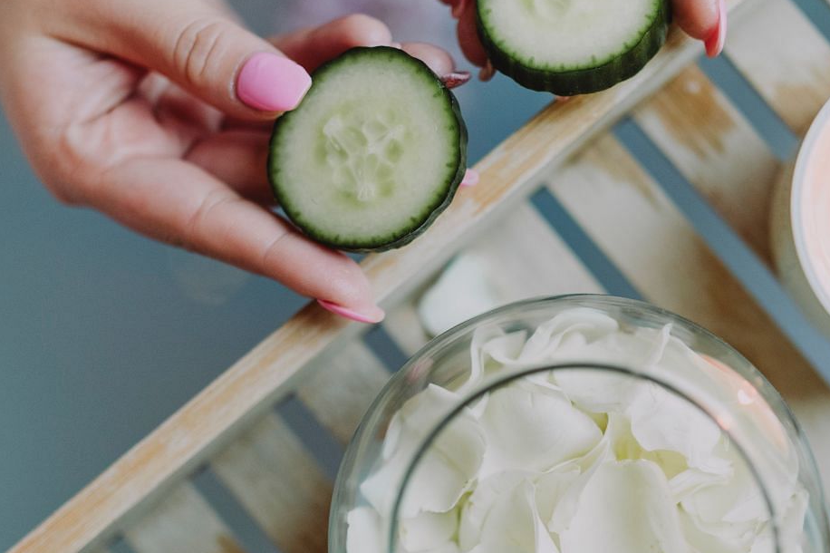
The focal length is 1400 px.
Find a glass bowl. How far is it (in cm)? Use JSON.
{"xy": [580, 547], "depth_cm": 27.7}
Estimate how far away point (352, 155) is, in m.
0.323
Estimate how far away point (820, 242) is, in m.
0.322
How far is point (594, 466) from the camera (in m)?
0.279
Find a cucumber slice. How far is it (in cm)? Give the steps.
Location: (368, 151)
Edges: (309, 235), (427, 64)
Apparent span = sqrt((427 - 309)^2 + (235 - 64)^2) = 208 px
Real span ≈ 4.7 cm
Distance from the camera = focal length * real span / apparent span = 1400 * 4.7 / 208 = 31.6 cm
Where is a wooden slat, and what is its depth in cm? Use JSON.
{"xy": [305, 545], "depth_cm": 36.0}
